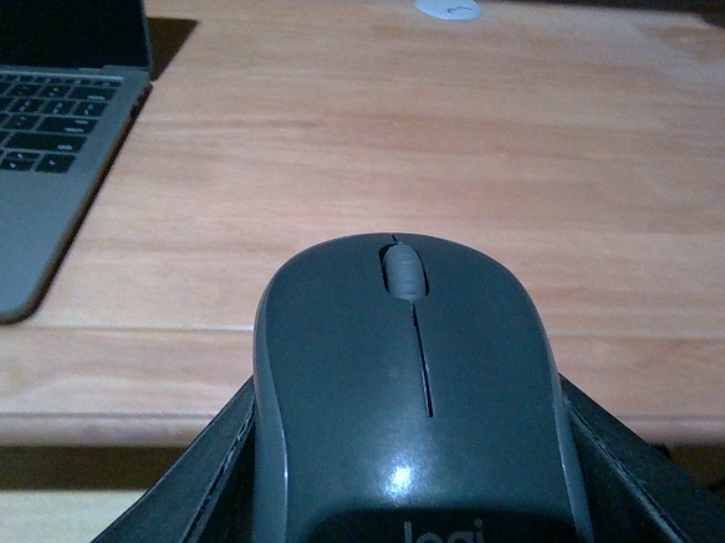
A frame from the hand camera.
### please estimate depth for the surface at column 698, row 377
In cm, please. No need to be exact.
22 cm

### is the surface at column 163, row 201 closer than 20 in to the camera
yes

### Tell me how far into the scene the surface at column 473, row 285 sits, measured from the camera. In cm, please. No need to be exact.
9 cm

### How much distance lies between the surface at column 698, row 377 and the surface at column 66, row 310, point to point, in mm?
283 mm

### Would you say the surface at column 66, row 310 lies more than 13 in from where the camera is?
no

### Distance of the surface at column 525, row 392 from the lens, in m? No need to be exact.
0.08 m

